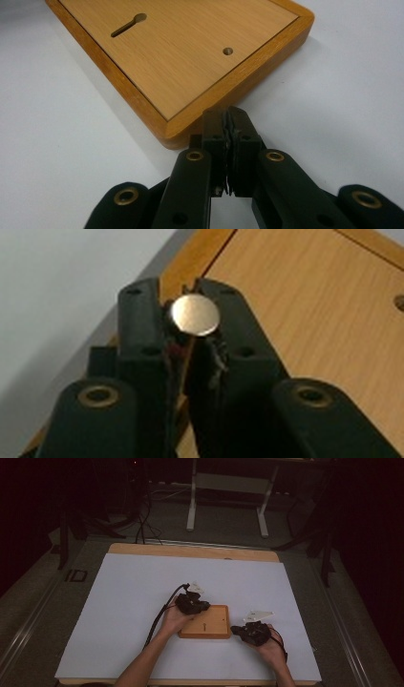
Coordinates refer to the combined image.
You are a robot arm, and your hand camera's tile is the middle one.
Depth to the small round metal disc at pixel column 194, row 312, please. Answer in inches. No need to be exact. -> 3
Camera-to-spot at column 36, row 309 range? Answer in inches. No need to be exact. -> 5
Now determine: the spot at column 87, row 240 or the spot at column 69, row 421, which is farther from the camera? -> spot at column 87, row 240
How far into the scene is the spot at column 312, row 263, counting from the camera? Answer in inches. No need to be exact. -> 6
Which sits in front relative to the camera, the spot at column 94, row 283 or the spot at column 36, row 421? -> spot at column 36, row 421
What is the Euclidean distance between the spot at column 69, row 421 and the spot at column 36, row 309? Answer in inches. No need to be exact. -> 3
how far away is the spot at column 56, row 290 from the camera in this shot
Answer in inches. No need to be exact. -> 5
